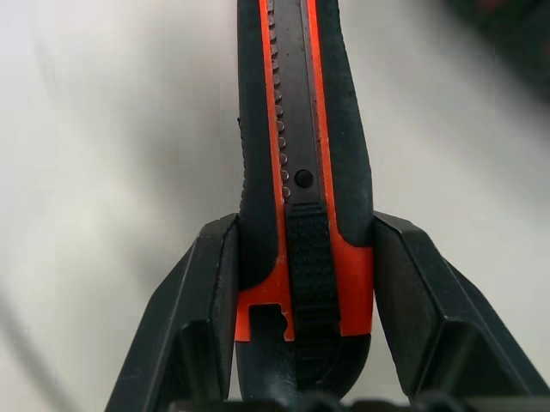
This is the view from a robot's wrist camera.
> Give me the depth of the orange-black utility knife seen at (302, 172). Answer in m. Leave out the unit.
0.089
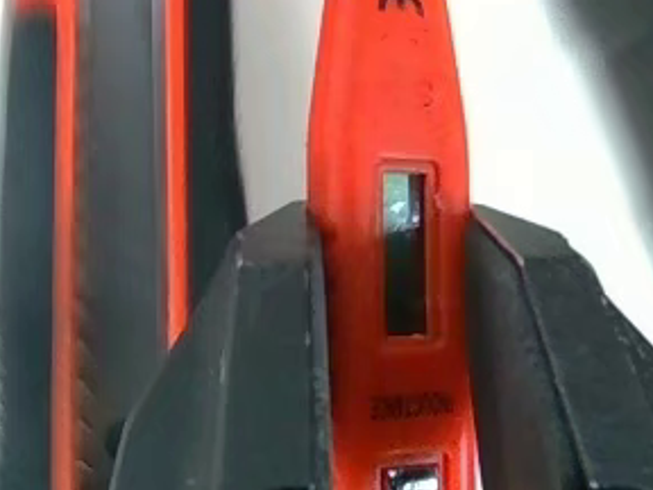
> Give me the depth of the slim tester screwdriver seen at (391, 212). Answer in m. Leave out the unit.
0.091
